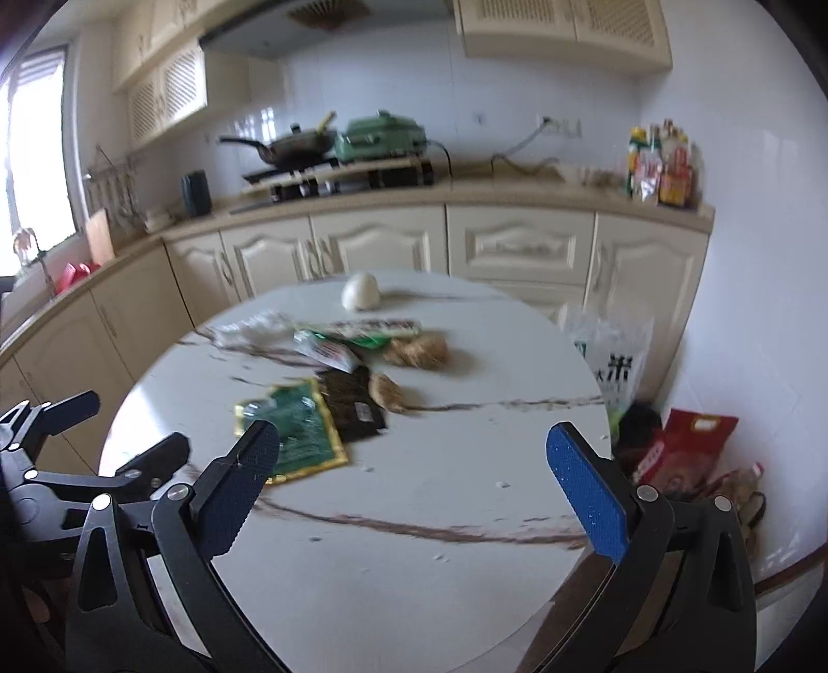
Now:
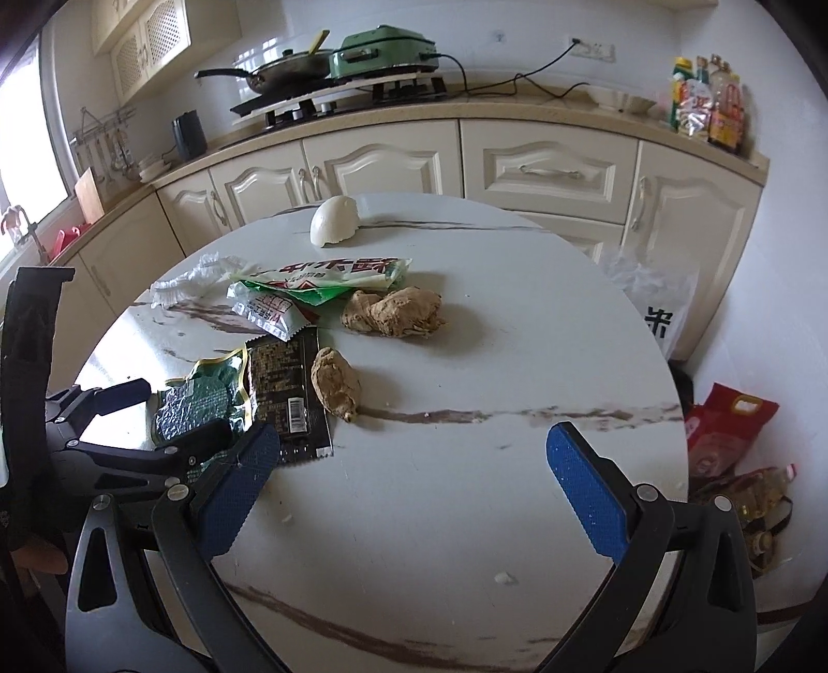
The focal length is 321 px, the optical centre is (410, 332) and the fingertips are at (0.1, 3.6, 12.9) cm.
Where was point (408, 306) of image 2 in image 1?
[430, 347]
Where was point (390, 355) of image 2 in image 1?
[418, 378]
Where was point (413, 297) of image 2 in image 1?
[432, 342]
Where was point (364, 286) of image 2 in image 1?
[398, 336]
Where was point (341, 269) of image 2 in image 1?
[379, 325]
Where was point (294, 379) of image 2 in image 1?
[358, 393]
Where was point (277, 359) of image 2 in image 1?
[344, 381]
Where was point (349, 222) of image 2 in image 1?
[374, 293]
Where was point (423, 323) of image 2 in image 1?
[438, 357]
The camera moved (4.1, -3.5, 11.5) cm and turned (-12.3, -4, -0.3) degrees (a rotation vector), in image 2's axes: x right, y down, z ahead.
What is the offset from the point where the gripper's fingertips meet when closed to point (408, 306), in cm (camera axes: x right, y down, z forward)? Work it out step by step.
In image 1: (430, 347)
Lens distortion: small
Without the rotation = (430, 347) rotated by (12.3, 4, 0.3) degrees = (453, 278)
Disparity in x = 453 - 408 = 45 px
Pixels from centre = 453 - 410 = 43 px
Depth = (focal length × move right - pixels from centre × move ahead) / disparity = (321 × 4.1 - 43 × 11.5) / 45 = (1316.1 - 494.5) / 45 = 821.6 / 45 = 18.3 cm
Right of the camera = (x - centre x) × depth / focal length = (408 - 410) × 18.3 / 321 = -0.1 cm
Down from the camera = (y - centre y) × depth / focal length = (306 - 332) × 18.3 / 321 = -1.5 cm
From the fingertips = (right, down, depth) - fingertips = (-0.1, -1.5, 18.3) - (0.1, 3.6, 12.9) = (-0.2, -5.1, 5.4) cm
Is that point where the fingertips would close? no
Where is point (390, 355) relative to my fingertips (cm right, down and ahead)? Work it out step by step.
In image 1: (418, 378)
Lens distortion: small
Without the rotation = (418, 378) rotated by (12.3, 4, 0.3) degrees = (440, 309)
Disparity in x = 440 - 390 = 50 px
Pixels from centre = 440 - 410 = 30 px
Depth = (focal length × move right - pixels from centre × move ahead) / disparity = (321 × 4.1 - 30 × 11.5) / 50 = (1316.1 - 345) / 50 = 971.1 / 50 = 19.4 cm
Right of the camera = (x - centre x) × depth / focal length = (390 - 410) × 19.4 / 321 = -1.2 cm
Down from the camera = (y - centre y) × depth / focal length = (355 - 332) × 19.4 / 321 = 1.4 cm
From the fingertips = (right, down, depth) - fingertips = (-1.2, 1.4, 19.4) - (0.1, 3.6, 12.9) = (-1.3, -2.2, 6.5) cm
Is that point where the fingertips would close? no
